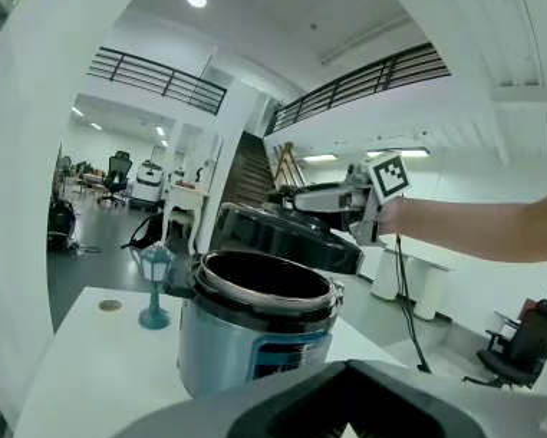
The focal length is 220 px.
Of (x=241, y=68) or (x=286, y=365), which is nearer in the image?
(x=286, y=365)

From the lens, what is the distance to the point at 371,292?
288.5cm

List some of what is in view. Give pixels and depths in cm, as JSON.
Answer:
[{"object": "dark dome", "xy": [283, 236], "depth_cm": 25.1}, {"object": "pot", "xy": [254, 318], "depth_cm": 23.5}]

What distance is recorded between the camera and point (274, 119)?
21.401 ft

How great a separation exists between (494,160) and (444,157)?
81.6cm

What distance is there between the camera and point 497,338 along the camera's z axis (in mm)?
1203

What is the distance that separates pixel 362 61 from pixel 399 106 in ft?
12.442

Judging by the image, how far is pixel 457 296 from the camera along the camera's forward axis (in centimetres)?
206.7

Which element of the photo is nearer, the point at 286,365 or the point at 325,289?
the point at 286,365

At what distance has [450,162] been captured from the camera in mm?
2667

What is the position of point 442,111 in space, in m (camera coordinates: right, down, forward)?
(1.810, -1.345, 1.919)

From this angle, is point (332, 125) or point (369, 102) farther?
point (332, 125)

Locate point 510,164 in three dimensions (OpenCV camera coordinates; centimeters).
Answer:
(305.0, -93.3, 182.7)

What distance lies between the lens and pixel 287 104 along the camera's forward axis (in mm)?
6409

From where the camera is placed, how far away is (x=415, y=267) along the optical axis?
8.852 feet

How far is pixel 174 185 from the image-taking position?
262.8 cm

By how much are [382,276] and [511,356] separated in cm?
196.8

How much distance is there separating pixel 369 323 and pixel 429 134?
112.47 inches
